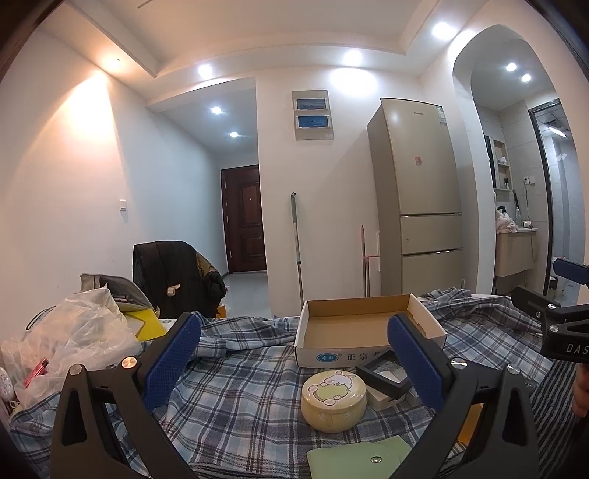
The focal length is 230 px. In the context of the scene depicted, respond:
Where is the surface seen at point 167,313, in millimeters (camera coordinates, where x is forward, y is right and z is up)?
(1298, -848, -430)

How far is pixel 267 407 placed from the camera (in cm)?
23.1

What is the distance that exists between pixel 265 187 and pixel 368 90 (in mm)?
1357

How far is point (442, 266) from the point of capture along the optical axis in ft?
4.311

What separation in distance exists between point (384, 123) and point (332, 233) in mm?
944

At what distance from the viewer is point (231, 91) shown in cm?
189.2

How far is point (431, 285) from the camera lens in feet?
4.379

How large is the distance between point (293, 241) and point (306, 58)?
1721mm

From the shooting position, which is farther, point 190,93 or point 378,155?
point 190,93

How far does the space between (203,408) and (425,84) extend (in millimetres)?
2742

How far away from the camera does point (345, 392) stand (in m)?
0.196

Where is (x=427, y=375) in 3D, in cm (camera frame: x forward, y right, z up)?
(6.5, 5.1, -4.8)

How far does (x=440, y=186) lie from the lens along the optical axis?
125.1 cm

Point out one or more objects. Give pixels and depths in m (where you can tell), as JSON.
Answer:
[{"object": "black framed case", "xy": [384, 373]}, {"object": "fridge", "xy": [415, 199], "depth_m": 1.277}, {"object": "dark jacket", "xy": [173, 276], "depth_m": 1.349}, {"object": "green pouch", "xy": [360, 459]}, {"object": "mop", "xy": [296, 243], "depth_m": 1.807}, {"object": "empty cardboard tray", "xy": [353, 322], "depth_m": 0.442}]

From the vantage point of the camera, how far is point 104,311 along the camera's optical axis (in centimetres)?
29.2

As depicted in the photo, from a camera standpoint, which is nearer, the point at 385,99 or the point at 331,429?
the point at 331,429

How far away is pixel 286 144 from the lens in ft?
5.743

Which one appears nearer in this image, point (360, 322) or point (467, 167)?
point (360, 322)
